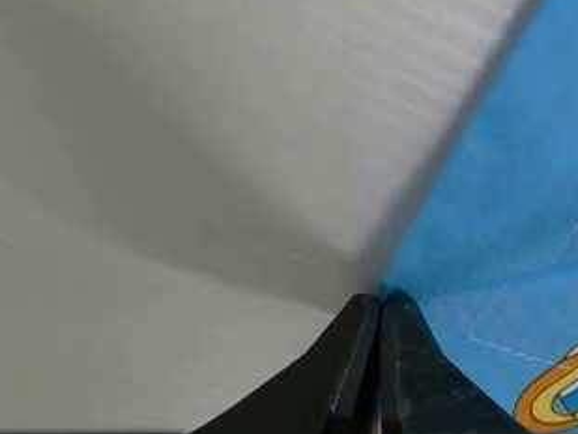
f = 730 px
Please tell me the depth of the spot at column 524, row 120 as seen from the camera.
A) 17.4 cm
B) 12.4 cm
B
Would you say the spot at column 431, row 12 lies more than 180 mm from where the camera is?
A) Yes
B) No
B
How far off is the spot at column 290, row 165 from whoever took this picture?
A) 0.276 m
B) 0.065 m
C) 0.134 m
C
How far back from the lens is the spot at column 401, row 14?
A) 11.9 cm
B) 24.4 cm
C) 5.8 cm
A
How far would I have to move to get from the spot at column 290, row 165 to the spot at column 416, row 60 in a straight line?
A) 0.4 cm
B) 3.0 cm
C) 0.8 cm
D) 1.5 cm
B
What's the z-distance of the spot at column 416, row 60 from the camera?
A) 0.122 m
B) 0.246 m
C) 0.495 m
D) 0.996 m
A
